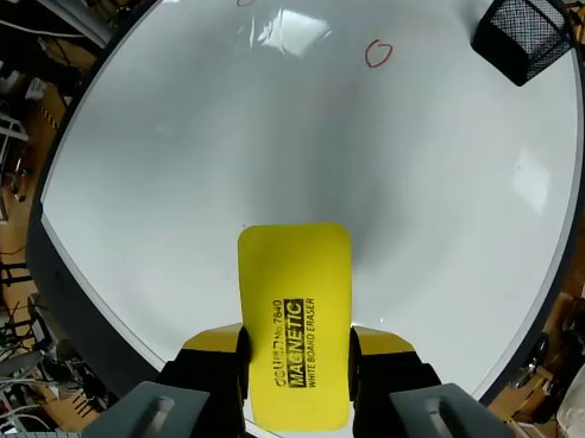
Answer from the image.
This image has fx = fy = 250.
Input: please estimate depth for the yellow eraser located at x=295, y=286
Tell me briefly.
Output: From the lens, the yellow eraser located at x=295, y=286 is about 9.6 cm away.
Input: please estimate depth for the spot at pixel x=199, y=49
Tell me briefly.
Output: From the lens, the spot at pixel x=199, y=49 is about 19.7 cm away.
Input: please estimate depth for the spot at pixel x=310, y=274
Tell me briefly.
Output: From the lens, the spot at pixel x=310, y=274 is about 9.6 cm away.
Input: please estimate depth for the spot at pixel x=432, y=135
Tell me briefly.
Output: From the lens, the spot at pixel x=432, y=135 is about 16.6 cm away.
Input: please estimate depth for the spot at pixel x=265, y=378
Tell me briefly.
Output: From the lens, the spot at pixel x=265, y=378 is about 8.9 cm away.
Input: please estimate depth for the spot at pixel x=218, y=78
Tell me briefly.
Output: From the lens, the spot at pixel x=218, y=78 is about 19.2 cm away.
